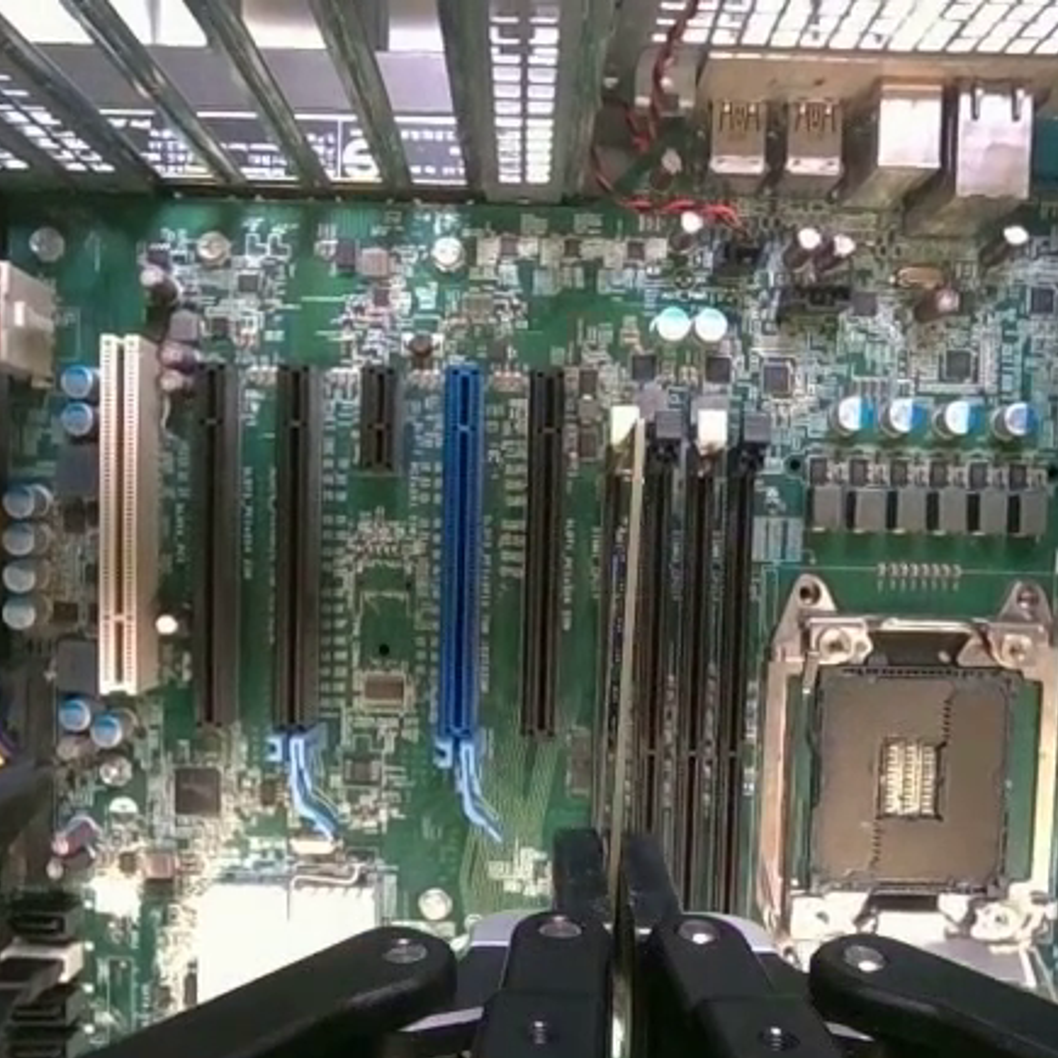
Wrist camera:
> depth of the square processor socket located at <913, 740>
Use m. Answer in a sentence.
The camera sees the square processor socket located at <913, 740> at a depth of 0.242 m.
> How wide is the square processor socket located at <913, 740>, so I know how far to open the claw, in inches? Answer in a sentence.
The real width of the square processor socket located at <913, 740> is roughly 1.9 in.
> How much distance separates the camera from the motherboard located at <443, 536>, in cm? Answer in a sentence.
The distance from the camera to the motherboard located at <443, 536> is 23.6 cm.
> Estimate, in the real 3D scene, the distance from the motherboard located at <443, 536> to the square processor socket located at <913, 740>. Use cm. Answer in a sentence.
From the motherboard located at <443, 536> to the square processor socket located at <913, 740> it is 12.9 cm.
